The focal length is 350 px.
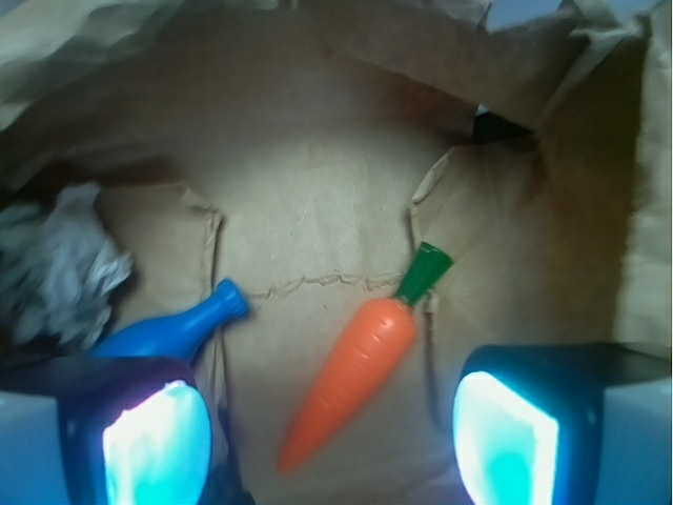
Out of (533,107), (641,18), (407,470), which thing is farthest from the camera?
(407,470)

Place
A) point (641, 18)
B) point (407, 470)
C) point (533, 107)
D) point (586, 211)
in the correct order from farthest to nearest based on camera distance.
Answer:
point (407, 470) → point (586, 211) → point (533, 107) → point (641, 18)

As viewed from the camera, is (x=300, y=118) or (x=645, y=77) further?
(x=300, y=118)

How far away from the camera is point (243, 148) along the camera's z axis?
17.3cm

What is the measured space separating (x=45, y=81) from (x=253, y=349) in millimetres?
135

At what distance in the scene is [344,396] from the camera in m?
0.16

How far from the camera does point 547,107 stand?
4.53 inches

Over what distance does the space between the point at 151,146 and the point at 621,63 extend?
182 mm

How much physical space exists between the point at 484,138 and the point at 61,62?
18.7cm

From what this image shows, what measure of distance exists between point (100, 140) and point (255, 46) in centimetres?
8.2

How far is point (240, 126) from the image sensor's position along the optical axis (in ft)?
0.55

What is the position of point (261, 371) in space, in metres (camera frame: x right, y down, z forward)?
(-0.029, 0.056, 0.168)

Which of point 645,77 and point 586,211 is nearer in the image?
point 645,77

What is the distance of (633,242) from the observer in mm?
89

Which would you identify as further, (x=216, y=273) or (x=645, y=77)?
(x=216, y=273)

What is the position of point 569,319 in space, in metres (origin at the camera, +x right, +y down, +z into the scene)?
(0.125, 0.031, 0.166)

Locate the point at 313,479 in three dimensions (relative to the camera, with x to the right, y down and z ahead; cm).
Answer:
(-0.3, 10.8, 16.5)

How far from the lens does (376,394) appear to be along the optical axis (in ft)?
0.57

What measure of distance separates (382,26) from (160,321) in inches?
5.60

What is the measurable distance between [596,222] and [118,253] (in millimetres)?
205

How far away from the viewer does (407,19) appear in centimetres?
11.0

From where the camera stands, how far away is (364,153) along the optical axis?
182 millimetres

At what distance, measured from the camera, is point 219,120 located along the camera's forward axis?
16.3 centimetres
